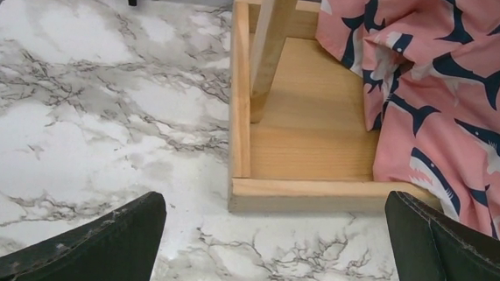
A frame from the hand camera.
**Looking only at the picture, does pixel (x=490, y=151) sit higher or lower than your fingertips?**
Higher

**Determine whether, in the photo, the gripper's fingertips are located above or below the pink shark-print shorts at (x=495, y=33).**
Below

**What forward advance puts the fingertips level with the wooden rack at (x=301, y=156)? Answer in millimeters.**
178

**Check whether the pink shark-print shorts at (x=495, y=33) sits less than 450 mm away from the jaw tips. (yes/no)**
Yes

